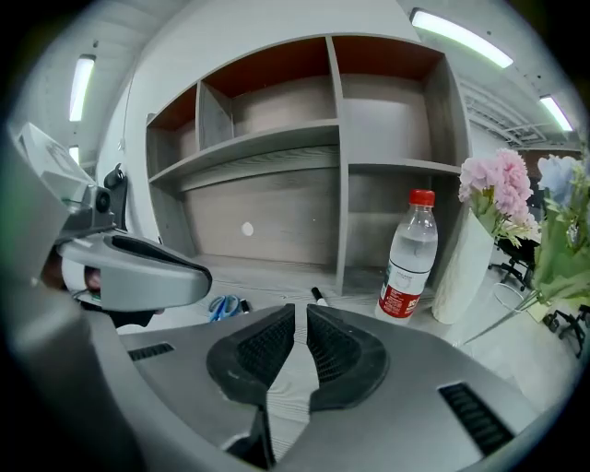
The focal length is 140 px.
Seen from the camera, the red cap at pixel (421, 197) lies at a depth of 13.3 centimetres.
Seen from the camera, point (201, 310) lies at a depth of 25.7 centimetres.
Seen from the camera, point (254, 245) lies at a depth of 46.6 centimetres.
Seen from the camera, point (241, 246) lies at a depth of 48.4 centimetres.
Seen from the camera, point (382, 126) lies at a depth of 25.2 centimetres.
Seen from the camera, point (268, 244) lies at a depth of 44.9 centimetres.
